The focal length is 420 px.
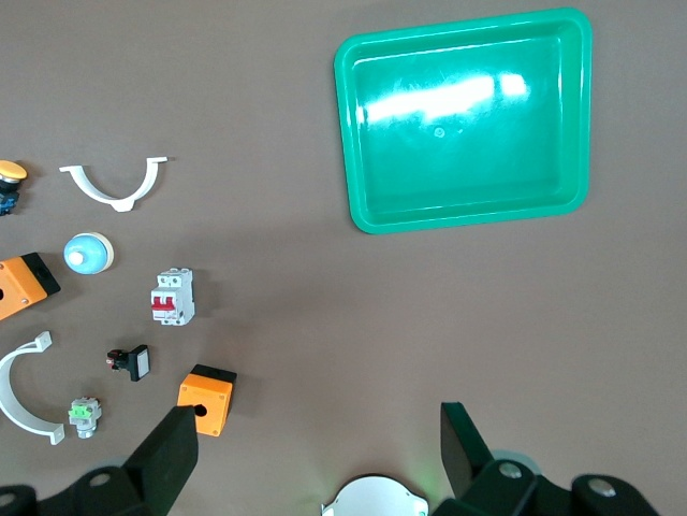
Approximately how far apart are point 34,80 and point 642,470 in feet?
3.745

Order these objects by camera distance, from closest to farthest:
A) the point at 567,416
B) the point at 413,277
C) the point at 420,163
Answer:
the point at 420,163 → the point at 413,277 → the point at 567,416

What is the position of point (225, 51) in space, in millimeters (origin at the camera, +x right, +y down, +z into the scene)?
(-165, -286, 567)

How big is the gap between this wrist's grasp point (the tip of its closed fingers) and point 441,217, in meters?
0.470

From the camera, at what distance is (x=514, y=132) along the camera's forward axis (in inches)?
22.91

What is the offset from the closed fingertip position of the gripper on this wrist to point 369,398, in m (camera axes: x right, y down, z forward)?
(0.050, 0.171, 0.527)

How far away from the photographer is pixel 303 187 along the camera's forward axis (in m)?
0.610

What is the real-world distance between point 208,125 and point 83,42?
201mm

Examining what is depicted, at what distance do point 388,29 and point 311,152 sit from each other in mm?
192

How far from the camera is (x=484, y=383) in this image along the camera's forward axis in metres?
0.678

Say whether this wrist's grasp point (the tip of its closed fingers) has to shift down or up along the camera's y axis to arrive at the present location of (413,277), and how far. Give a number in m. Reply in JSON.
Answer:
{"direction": "up", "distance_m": 0.032}

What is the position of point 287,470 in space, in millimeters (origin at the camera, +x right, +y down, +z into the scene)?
(-104, 372, 731)

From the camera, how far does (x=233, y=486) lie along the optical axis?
744 mm

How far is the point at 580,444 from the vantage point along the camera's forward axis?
0.701m

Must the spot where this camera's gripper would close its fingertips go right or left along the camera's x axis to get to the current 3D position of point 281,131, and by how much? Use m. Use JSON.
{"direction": "left", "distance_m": 0.081}

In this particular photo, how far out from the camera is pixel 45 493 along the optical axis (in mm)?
761

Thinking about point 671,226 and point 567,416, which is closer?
point 671,226

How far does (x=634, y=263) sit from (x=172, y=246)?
0.705 metres

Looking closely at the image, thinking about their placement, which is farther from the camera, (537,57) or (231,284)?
(231,284)

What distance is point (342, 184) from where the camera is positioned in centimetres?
60.6

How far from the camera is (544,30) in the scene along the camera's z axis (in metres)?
0.540

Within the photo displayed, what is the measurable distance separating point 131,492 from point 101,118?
0.636 m

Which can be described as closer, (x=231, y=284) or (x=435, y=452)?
(x=231, y=284)

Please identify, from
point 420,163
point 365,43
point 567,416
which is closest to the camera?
point 365,43

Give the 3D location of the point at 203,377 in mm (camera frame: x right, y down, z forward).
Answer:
(-225, 186, 653)

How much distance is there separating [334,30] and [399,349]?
18.81 inches

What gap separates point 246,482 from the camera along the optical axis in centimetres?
74.0
